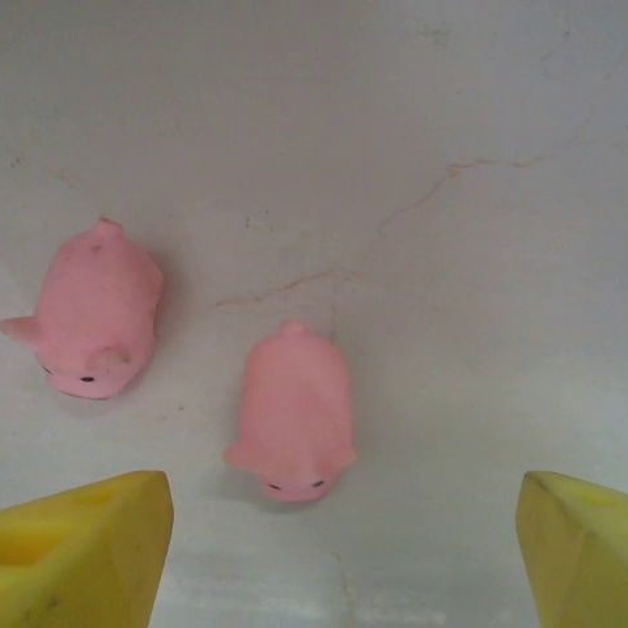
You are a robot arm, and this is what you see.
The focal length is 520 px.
Operator: How far the fingers are from the pink pig toy at pixel (89,334)? (in m)
Robot: 0.080 m.
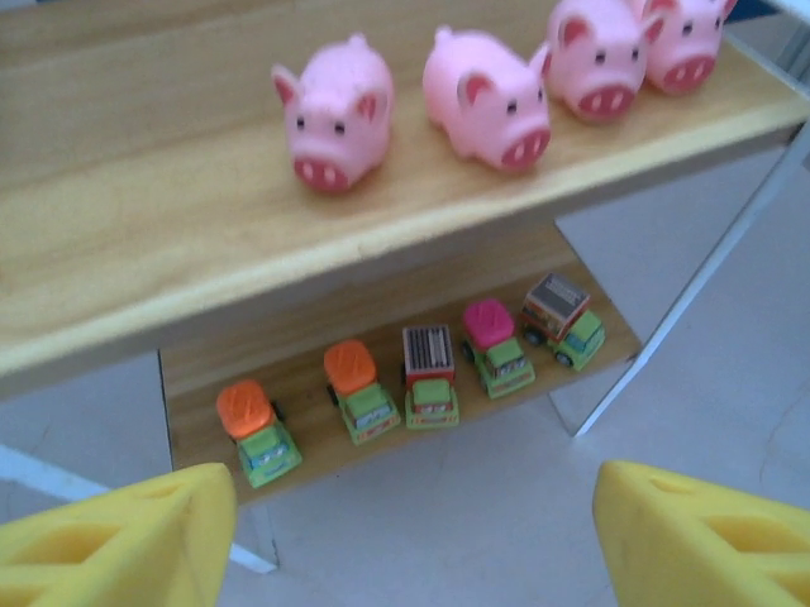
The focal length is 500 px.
Operator: How far the fingers are from the white shelf leg at pixel (791,161)? (in m)
Robot: 0.184 m.
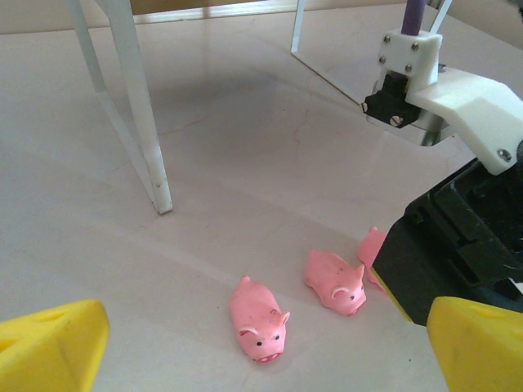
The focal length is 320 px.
Operator: How far the fingers are from the pink pig toy at pixel (258,318)? (in m)
Robot: 0.103 m.
